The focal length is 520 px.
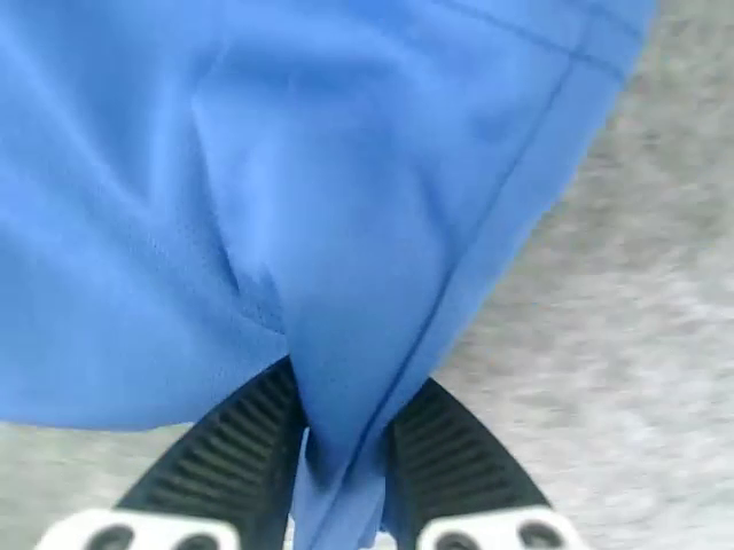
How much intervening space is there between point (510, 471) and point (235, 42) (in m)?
0.109

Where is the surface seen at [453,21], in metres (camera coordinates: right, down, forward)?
(0.017, -0.058, 0.118)

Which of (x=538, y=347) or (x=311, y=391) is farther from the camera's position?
(x=538, y=347)

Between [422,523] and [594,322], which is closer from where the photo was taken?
[422,523]

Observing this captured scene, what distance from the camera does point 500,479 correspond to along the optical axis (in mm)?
88

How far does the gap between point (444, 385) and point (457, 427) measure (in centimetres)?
7.0

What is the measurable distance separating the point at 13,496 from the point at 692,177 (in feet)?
0.826

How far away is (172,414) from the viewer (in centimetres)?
15.8

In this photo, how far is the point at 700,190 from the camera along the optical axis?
0.463 ft

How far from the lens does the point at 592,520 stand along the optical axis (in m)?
0.195

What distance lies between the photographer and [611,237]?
147 mm

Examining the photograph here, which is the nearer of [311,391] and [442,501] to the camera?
[442,501]

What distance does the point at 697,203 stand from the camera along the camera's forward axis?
0.468 ft

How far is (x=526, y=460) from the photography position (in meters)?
0.184

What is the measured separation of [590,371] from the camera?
16.7 centimetres

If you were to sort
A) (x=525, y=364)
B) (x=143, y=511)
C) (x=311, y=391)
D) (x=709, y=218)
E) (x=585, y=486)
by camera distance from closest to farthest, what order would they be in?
(x=143, y=511) < (x=311, y=391) < (x=709, y=218) < (x=525, y=364) < (x=585, y=486)

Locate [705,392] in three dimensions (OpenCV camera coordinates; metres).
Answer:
(0.107, 0.038, 0.169)

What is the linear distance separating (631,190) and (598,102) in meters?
0.029

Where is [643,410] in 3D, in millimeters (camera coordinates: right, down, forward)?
(88, 45, 173)

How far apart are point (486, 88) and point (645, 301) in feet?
0.270

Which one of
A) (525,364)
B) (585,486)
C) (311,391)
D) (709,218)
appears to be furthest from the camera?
(585,486)

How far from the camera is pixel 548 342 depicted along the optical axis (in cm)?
16.2
